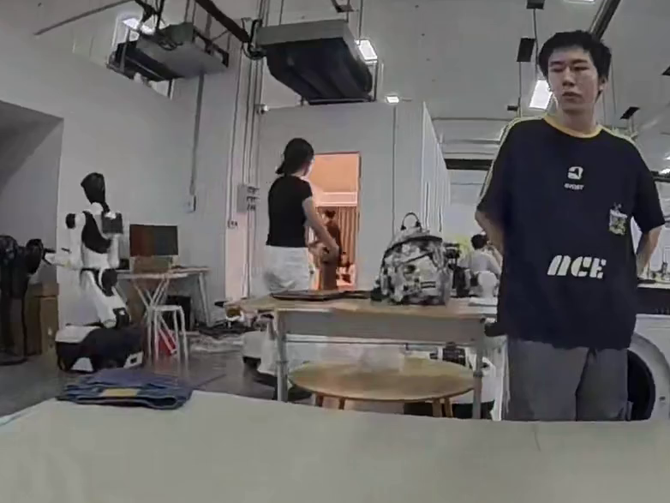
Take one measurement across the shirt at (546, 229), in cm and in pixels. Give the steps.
True size ≈ 45.7 cm
Edges: (479, 210), (634, 254)
Size in the image = √((634 - 479)² + (254 - 210)²) = 161 px
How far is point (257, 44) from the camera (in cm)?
479.0
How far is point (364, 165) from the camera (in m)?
6.234
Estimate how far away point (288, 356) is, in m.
1.961
